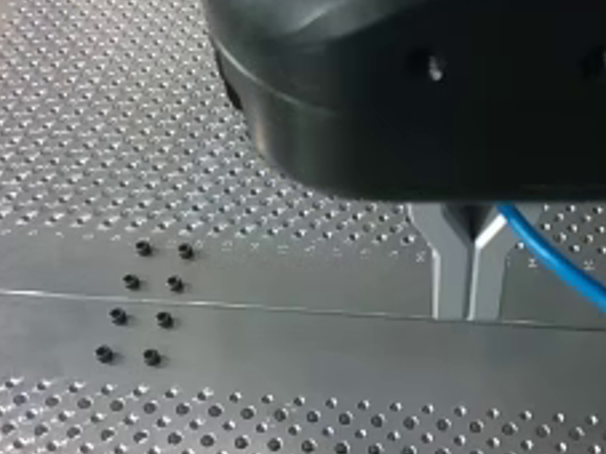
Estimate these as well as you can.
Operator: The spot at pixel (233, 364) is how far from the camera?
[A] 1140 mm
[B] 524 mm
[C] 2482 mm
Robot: B
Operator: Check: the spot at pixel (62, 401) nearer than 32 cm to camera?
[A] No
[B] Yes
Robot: A
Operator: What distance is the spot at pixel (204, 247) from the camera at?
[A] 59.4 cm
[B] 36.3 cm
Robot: A
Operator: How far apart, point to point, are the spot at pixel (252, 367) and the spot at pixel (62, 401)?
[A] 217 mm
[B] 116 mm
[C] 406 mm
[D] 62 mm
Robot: B
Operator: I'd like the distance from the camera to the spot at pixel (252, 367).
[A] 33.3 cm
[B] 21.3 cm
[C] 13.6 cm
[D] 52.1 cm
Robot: D
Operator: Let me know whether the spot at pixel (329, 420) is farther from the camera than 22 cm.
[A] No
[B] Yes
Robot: B
